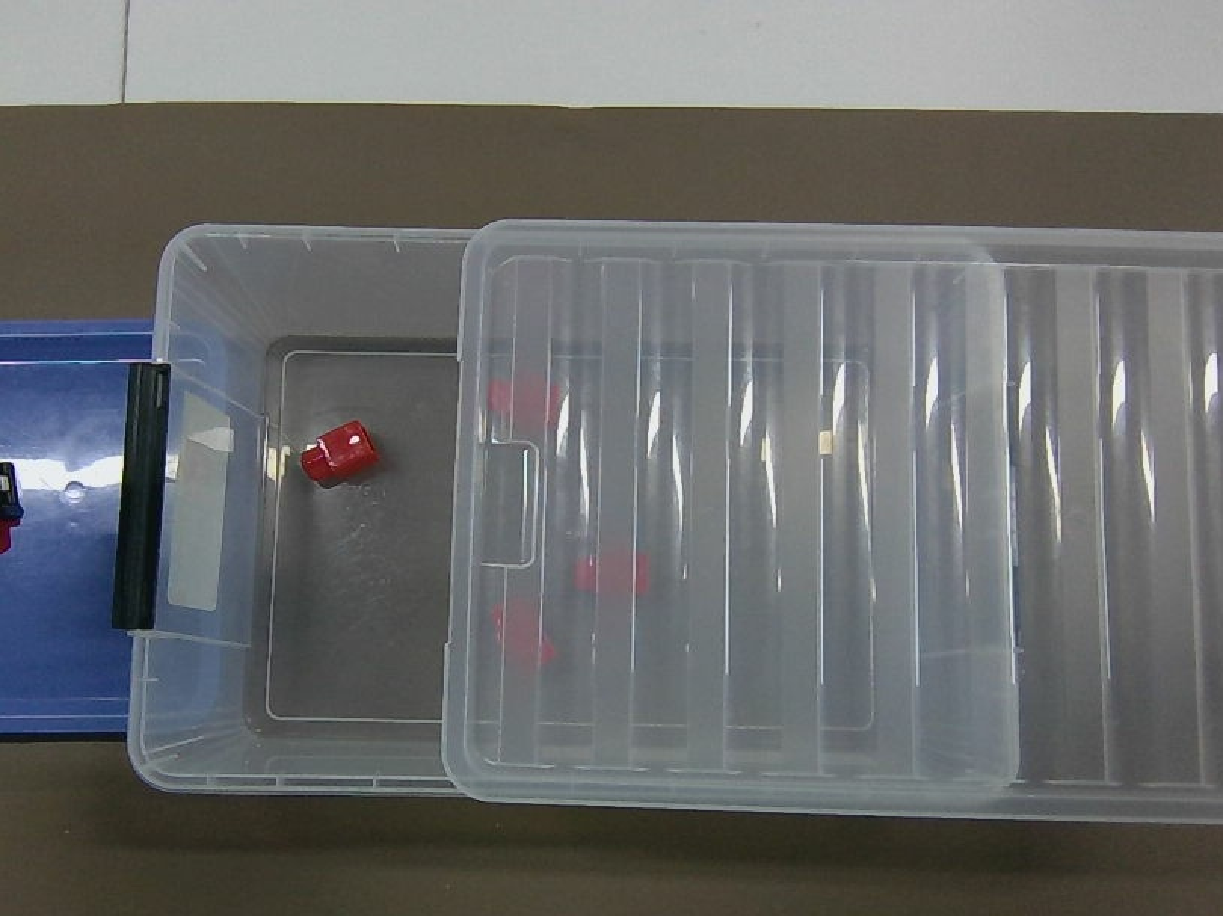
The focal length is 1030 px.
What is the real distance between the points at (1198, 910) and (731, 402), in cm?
57.0
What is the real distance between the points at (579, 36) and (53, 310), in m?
0.514
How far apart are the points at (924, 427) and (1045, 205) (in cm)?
33.0
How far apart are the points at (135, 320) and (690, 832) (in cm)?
61.7
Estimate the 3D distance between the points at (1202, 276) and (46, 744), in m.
0.922
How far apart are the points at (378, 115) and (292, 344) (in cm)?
21.2
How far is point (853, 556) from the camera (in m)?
0.752
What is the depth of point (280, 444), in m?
0.871
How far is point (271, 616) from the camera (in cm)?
85.0
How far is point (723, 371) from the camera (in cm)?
69.4
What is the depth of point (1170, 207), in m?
0.886
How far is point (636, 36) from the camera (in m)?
0.915
